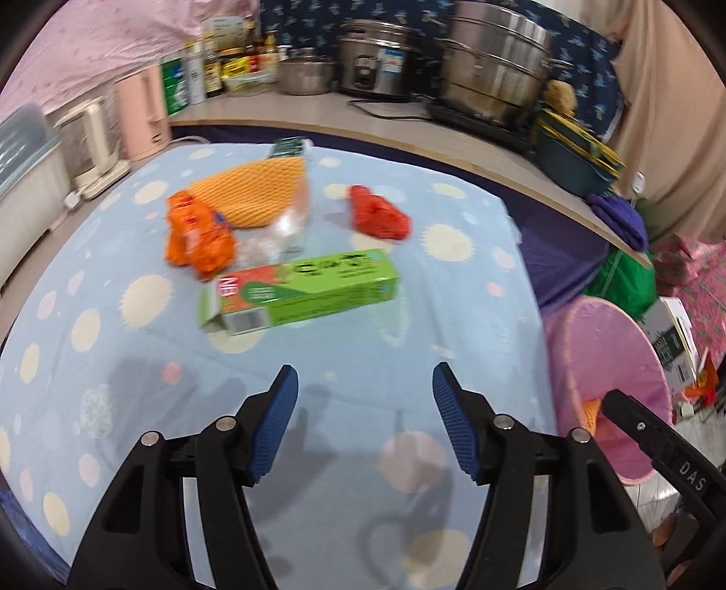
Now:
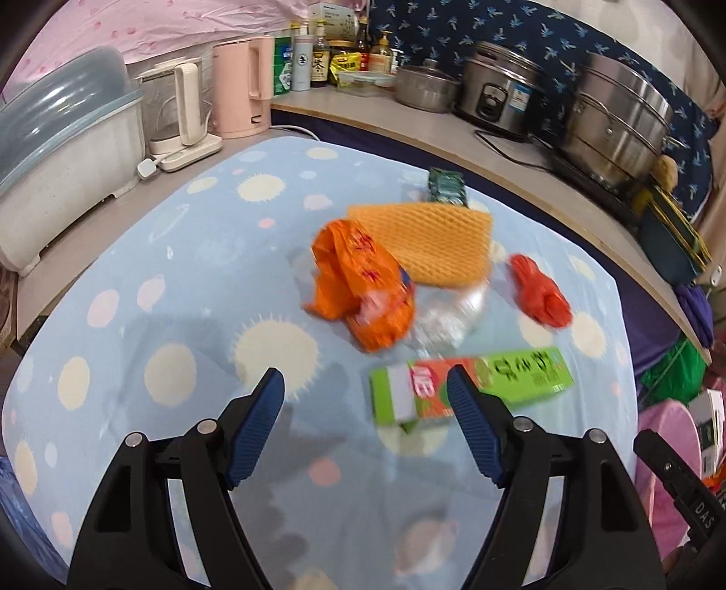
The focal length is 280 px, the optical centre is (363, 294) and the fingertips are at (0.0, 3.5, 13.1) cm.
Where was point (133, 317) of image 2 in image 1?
[65, 302]
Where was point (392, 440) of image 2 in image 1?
[218, 341]
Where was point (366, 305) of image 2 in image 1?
[188, 242]
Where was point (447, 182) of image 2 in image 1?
[284, 145]
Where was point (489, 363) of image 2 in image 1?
[292, 266]
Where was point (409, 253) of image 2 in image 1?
[236, 205]
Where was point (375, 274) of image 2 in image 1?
[193, 220]
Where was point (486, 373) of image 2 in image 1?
[285, 273]
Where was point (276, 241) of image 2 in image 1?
[156, 226]
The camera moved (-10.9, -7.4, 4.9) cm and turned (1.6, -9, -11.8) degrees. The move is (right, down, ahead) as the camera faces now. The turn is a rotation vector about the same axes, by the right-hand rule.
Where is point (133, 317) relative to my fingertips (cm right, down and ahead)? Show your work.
Same point in image 1: (65, 302)
Lens distortion: too large to triangulate
Estimated depth ~ 18.7 cm
Right of the camera ~ -20.7 cm
Down from the camera ~ 2.1 cm
From the fingertips = (right, down, depth) - fingertips = (-20.7, 2.1, 18.7) - (0.0, 3.5, 13.1) = (-20.7, -1.4, 5.6) cm
Between the fingers? no
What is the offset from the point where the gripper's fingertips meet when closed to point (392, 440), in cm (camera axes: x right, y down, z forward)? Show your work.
Same point in image 1: (218, 341)
Lens distortion: too large to triangulate
Estimated depth ~ 16.7 cm
Right of the camera ~ 1.9 cm
Down from the camera ~ 9.7 cm
From the fingertips = (right, down, depth) - fingertips = (1.9, 9.7, 16.7) - (0.0, 3.5, 13.1) = (1.9, 6.2, 3.6) cm
Between the fingers? no
